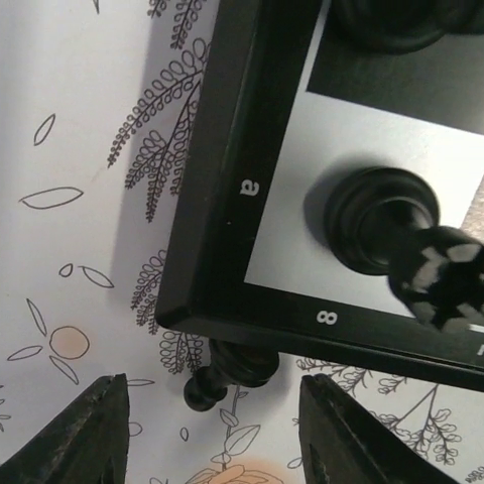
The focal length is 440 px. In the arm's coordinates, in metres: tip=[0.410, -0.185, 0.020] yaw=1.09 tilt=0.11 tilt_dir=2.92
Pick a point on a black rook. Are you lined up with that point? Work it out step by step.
Black rook: pixel (421, 252)
Spot straight below the gripper: (213, 381)
Offset right in the image ≈ 0.025 m
Offset up in the image ≈ 0.046 m
Image right, in the arm's axes = (cos(yaw), sin(yaw)) = (cos(1.09), sin(1.09)) = (0.462, 0.887)
Image up, in the arm's axes = (-sin(yaw), cos(yaw)) = (-0.887, 0.462)
Move = offset right × image right + offset up × image up = 0.025 × (0.462, 0.887) + 0.046 × (-0.887, 0.462) = (-0.029, 0.043) m
New position = tip + move = (0.410, -0.185) + (-0.029, 0.043) = (0.381, -0.142) m
Distance to move = √((-0.029)² + 0.043²) = 0.052 m
Lined up (within 0.02 m)? 0.052 ≥ 0.02, so no
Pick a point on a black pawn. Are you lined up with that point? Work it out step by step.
Black pawn: pixel (230, 371)
Spot straight below the gripper: (213, 381)
Offset right in the image ≈ 0.003 m
Offset up in the image ≈ 0.006 m
Image right, in the arm's axes = (cos(yaw), sin(yaw)) = (cos(1.09), sin(1.09)) = (0.462, 0.887)
Image up, in the arm's axes = (-sin(yaw), cos(yaw)) = (-0.887, 0.462)
Move = offset right × image right + offset up × image up = 0.003 × (0.462, 0.887) + 0.006 × (-0.887, 0.462) = (-0.004, 0.005) m
New position = tip + move = (0.410, -0.185) + (-0.004, 0.005) = (0.406, -0.180) m
Distance to move = √((-0.004)² + 0.005²) = 0.006 m
Lined up (within 0.02 m)? 0.006 < 0.02, so yes
